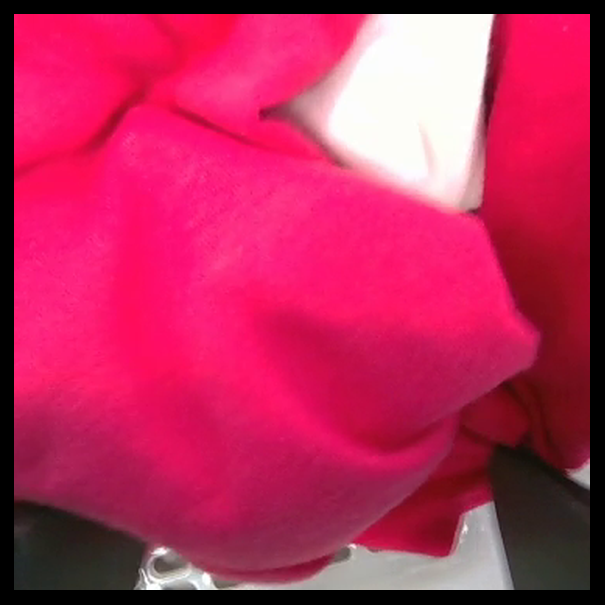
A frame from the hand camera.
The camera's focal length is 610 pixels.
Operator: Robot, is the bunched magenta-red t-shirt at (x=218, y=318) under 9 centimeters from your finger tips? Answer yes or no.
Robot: Yes.
